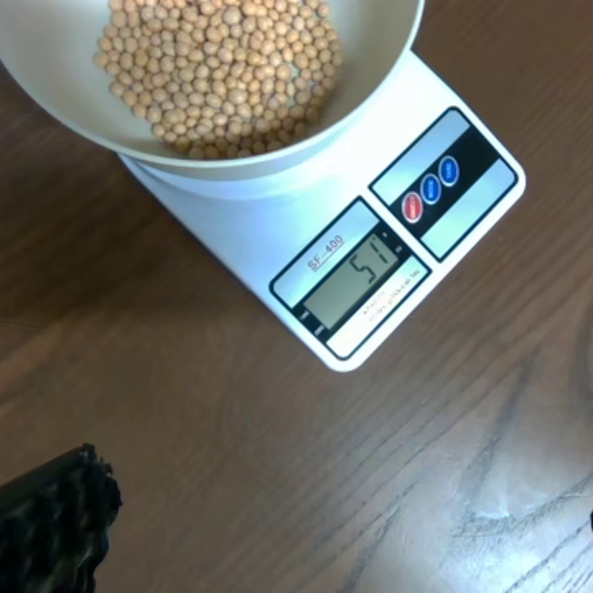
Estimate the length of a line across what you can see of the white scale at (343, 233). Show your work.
Actual size ≈ 15.0 cm
Opposite edges: (231, 270), (430, 71)
Size in pixels = √((430 − 231)² + (270 − 71)²) = 281 px
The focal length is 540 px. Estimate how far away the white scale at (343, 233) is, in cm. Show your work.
Depth = focal length × actual size ÷ size in pixels = 540 × 15.0 ÷ 281 = 28.8 cm
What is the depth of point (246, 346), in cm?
28.2
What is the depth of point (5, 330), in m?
0.270
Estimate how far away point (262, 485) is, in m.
0.274
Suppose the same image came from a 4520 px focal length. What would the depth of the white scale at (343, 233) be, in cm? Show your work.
Depth = focal length × actual size ÷ size in pixels = 4520 × 15.0 ÷ 281 = 241.3 cm
